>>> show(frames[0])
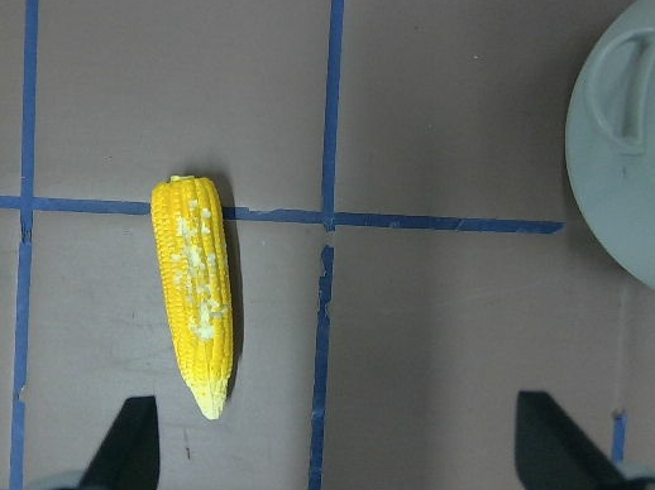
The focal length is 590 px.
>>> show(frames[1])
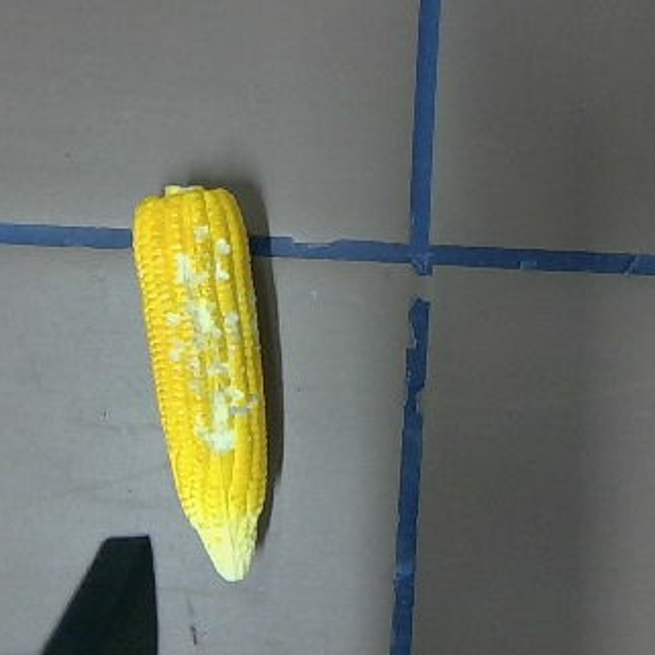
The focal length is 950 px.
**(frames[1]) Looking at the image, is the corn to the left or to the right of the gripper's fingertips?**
left

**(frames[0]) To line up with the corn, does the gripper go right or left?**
left

